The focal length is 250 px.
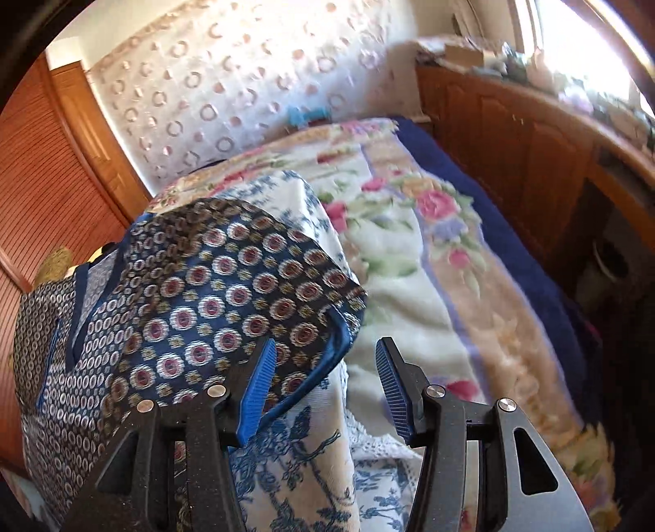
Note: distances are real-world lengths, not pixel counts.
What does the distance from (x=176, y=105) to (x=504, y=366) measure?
2355 millimetres

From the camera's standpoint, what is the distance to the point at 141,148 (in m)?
1.572

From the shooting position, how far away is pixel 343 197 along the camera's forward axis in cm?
73.0

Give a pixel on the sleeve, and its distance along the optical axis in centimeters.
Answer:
(229, 294), 21.6 centimeters

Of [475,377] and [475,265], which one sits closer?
[475,377]

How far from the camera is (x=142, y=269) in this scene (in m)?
0.268

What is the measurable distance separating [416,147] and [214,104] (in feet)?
5.142

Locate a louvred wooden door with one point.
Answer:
[49,171]

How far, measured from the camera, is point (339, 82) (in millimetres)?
1429

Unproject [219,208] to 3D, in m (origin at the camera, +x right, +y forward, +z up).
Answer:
(-0.124, 0.271, 0.084)

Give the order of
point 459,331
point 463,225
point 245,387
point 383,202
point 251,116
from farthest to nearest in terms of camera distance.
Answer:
1. point 251,116
2. point 383,202
3. point 463,225
4. point 459,331
5. point 245,387

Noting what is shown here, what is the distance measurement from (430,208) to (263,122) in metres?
1.630

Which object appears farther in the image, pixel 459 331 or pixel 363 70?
pixel 363 70

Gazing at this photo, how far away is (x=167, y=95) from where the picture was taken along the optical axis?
1.293 metres

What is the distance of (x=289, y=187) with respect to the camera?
31.9 cm

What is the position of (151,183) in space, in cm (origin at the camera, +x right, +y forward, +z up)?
(-162.7, 185.8, 91.1)

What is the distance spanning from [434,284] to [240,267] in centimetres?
38.4

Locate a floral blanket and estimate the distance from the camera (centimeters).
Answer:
(409, 245), 55.3 centimeters

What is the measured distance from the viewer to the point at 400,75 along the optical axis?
1369 mm

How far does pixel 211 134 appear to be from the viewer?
163.8 cm
